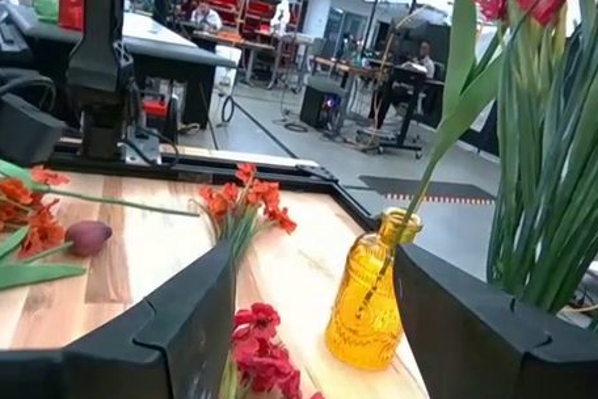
How far do I need to slide sideways to line up with the green stem near x=53, y=190? In cm, please. -> left: 25.1 cm
How far do I need to slide sideways to line up with the yellow vase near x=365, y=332? In cm, please. -> right: 6.0 cm
To aim the TCP right at the yellow vase, is that up or down in the image? -> down
What advance is still needed to bring the fingertips level with the yellow vase? In cm, please. -> 18.8 cm
